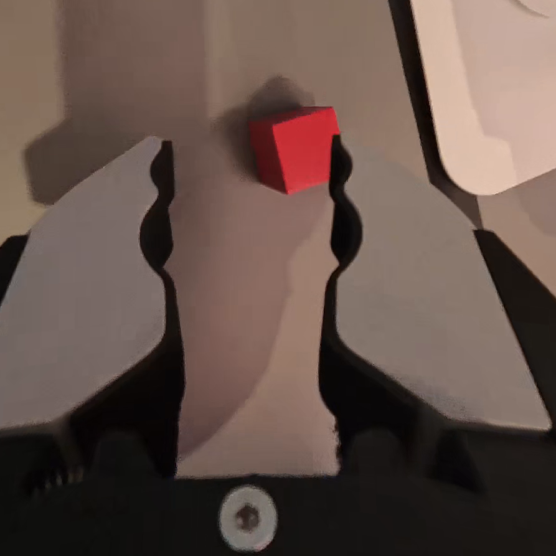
[request] I need the actual distance from the surface at 265,104 to the surface at 305,215, not the on-screen one. Measure in mm.
[reply] approximately 49 millimetres
[request] Judging by depth only, is the surface at 156,172 nearer to the viewer than the surface at 265,104?
[reply] yes
[request] Find the distance between the surface at 109,35 and the camera. Measure in mm.
[reply] approximately 155 millimetres
[request] How long would a straight line from the surface at 352,97 to the surface at 109,35 be, in mm?
[reply] approximately 99 millimetres
[request] Estimate depth: the surface at 376,23. Measure in mm.
[reply] approximately 191 millimetres
[request] The surface at 370,181 and the surface at 352,97: which is further from the camera?
[reply] the surface at 352,97
[request] does the surface at 305,215 exceed 400 millimetres in distance from the camera
[reply] no
